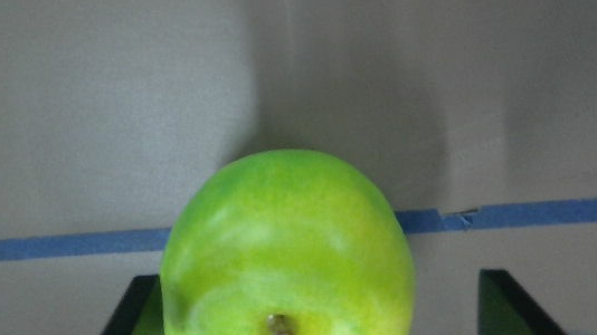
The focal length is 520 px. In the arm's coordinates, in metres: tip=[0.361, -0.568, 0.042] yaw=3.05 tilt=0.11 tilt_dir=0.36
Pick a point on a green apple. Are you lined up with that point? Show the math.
Green apple: at (287, 261)
Where the gripper would land: (316, 284)
Offset right in the image ≈ -0.008 m
Offset up in the image ≈ 0.016 m
Image right, in the arm's axes = (cos(yaw), sin(yaw)) = (cos(3.05), sin(3.05)) = (-0.996, 0.091)
Image up, in the arm's axes = (-sin(yaw), cos(yaw)) = (-0.091, -0.996)
Move = offset right × image right + offset up × image up = -0.008 × (-0.996, 0.091) + 0.016 × (-0.091, -0.996) = (0.007, -0.017) m
Target = tip + move = (0.361, -0.568) + (0.007, -0.017) = (0.368, -0.585) m
Distance to move = √(0.007² + (-0.017)²) = 0.018 m
Lined up (within 0.02 m)? 0.018 < 0.02, so yes
